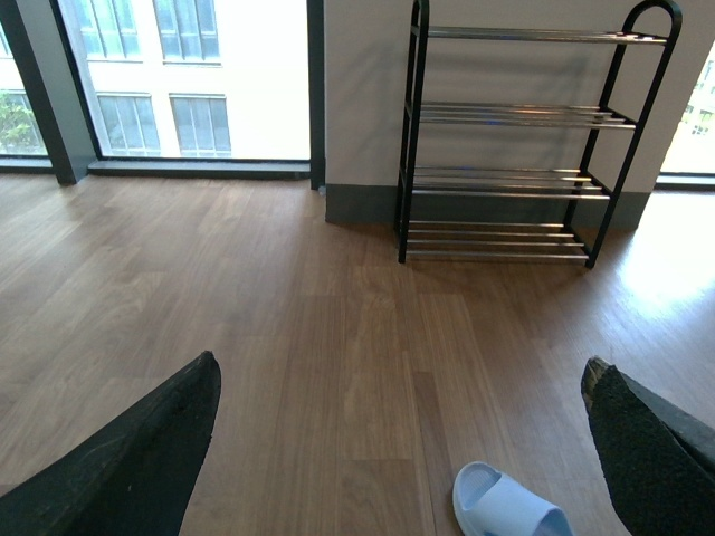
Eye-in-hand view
depth of point [38, 290]
1: 1000mm
2: 608mm
=> 1: 1000mm
Report the point-to-point distance between point [65, 383] and point [150, 59].
1: 1337mm
2: 776mm
=> 1: 1337mm
Which one is deeper in the image, point [65, 383] or point [603, 383]?
1: point [603, 383]
2: point [65, 383]
=> 2: point [65, 383]
Could you tell me how far apart point [603, 383] and point [377, 424] really are?
1: 386mm
2: 647mm
=> 2: 647mm
Order point [150, 59] and point [550, 399] by distance to the camera: which is closest?
1: point [150, 59]
2: point [550, 399]
=> 2: point [550, 399]
Camera distance of point [391, 251]?
1: 813mm
2: 1692mm
3: 1173mm
4: 2441mm
=> 3: 1173mm
